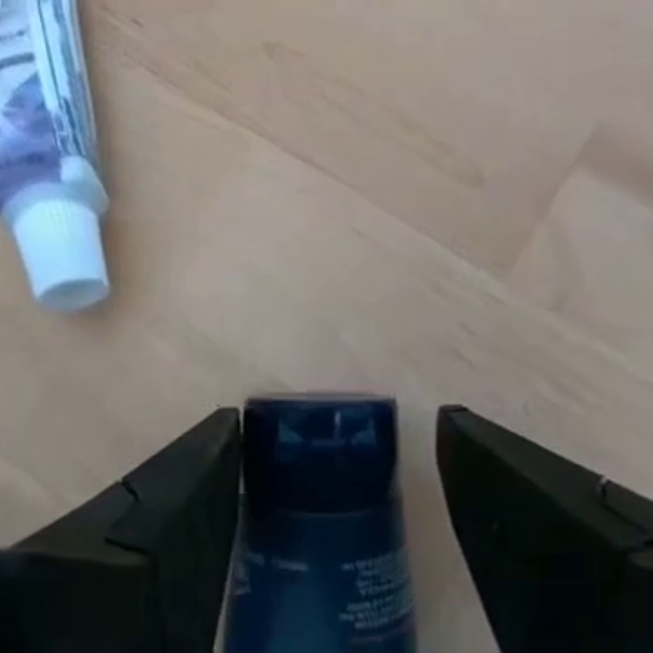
Prompt: Asked which side of the dark blue tube at <320, 499> the white squeeze tube at <33, 126> is on, which answer would be a lie, right or left?
Response: right

Prompt: If y coordinates were measured upward from the bottom edge of the photo, which of the dark blue tube at <320, 499> or the white squeeze tube at <33, 126> would have the smaller y?
Response: the dark blue tube

Prompt: If the arm slides the dark blue tube at <320, 499> to the left in the image, does that move it away from or toward the white squeeze tube at <33, 126>?
Response: toward

